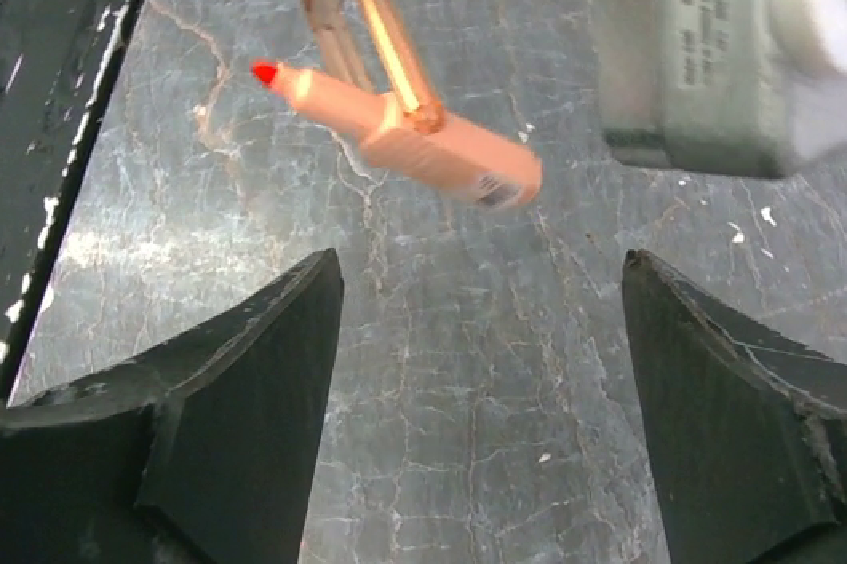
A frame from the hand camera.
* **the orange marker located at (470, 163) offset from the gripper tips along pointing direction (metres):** 0.03
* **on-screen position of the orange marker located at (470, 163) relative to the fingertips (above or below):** above
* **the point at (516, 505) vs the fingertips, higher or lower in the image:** lower
